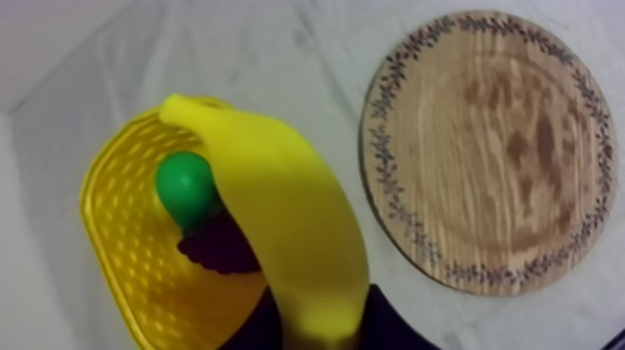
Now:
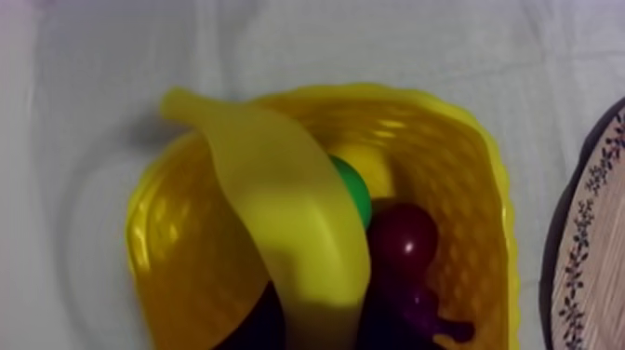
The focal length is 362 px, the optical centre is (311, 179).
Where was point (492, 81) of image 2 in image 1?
[281, 75]
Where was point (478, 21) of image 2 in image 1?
[265, 40]
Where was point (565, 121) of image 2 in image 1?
[345, 79]
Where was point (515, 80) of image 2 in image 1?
[298, 67]
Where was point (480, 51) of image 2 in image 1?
[269, 59]
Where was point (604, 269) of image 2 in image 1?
[422, 173]
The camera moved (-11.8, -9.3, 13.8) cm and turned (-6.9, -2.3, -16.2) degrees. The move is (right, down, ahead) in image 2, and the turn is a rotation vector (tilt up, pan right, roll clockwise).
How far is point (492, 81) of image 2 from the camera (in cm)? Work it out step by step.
Match in image 1: (281, 75)
Lens distortion: too large to triangulate
Depth by eye: about 24.8 cm
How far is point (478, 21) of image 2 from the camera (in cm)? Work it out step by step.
Match in image 1: (265, 40)
Lens distortion: too large to triangulate
Depth by eye: about 24.7 cm
